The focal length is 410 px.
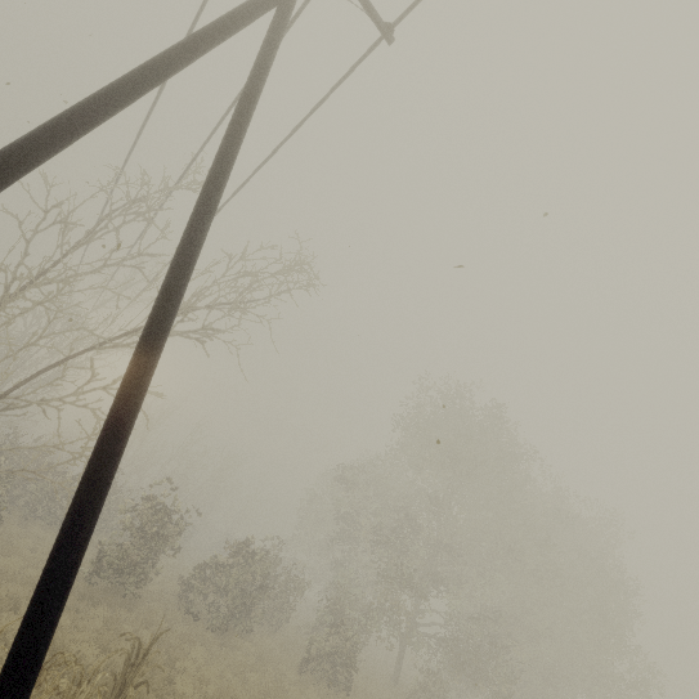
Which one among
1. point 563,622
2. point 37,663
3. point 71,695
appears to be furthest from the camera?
point 563,622

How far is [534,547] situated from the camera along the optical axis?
23.0 meters

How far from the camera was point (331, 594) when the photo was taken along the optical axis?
83.0 feet

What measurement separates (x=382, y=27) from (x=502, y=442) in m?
22.3

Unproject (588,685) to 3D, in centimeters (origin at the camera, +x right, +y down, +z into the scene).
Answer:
(1419, 1981, 2378)

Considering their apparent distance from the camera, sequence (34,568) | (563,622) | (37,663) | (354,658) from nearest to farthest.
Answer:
1. (37,663)
2. (34,568)
3. (354,658)
4. (563,622)

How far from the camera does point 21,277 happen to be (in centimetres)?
872

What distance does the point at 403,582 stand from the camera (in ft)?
65.2

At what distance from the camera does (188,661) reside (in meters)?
12.8

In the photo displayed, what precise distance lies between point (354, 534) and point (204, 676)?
1695 centimetres

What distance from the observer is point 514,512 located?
25.3 meters

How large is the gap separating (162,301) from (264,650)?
757 inches

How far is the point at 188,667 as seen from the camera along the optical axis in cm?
1196

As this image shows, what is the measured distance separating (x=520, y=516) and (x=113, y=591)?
21.2m

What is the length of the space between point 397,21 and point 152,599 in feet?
70.2

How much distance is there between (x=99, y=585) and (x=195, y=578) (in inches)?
145

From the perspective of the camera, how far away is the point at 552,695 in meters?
22.4

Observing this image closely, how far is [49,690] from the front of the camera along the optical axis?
566cm

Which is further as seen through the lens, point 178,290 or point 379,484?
point 379,484

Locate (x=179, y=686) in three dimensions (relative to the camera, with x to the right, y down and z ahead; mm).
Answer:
(-4080, 8204, 10370)

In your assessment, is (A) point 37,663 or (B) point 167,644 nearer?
(A) point 37,663

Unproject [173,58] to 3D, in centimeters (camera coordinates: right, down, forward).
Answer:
(-198, -330, 475)
